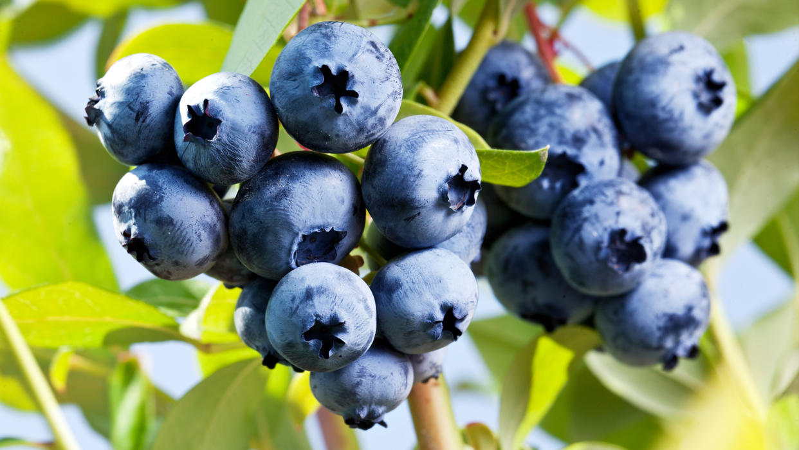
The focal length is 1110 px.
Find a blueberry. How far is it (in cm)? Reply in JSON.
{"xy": [296, 214], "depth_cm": 12.8}
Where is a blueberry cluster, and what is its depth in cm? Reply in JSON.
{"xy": [303, 210], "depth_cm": 12.8}
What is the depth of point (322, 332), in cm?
12.6
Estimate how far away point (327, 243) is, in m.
0.132
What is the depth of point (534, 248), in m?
0.170
